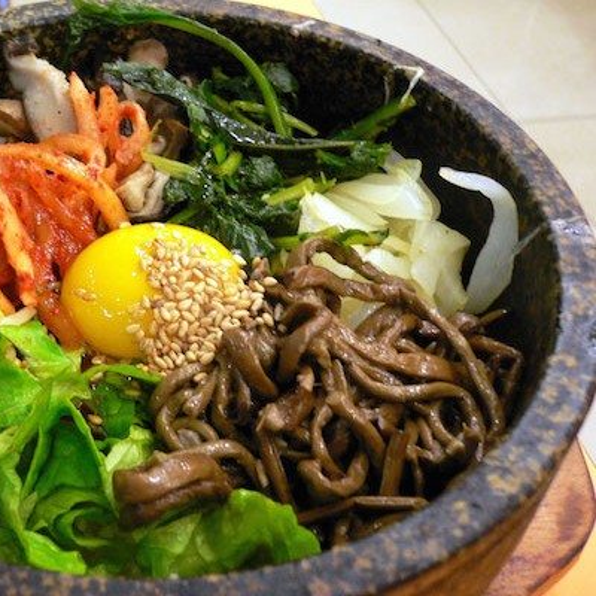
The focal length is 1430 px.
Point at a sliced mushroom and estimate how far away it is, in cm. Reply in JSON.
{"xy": [42, 94], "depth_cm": 34.8}
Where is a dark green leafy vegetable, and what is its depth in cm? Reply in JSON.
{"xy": [210, 115], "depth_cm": 35.0}
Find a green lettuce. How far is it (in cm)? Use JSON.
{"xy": [32, 455], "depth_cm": 28.6}
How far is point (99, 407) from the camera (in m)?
0.302
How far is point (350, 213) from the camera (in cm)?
34.3
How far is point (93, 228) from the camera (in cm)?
33.9
